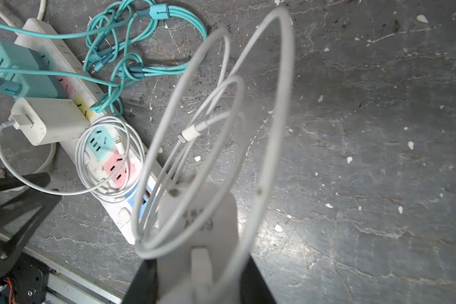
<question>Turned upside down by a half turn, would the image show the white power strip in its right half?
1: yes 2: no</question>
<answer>1</answer>
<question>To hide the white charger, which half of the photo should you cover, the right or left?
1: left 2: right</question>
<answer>1</answer>
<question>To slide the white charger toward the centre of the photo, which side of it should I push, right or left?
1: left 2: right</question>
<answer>1</answer>
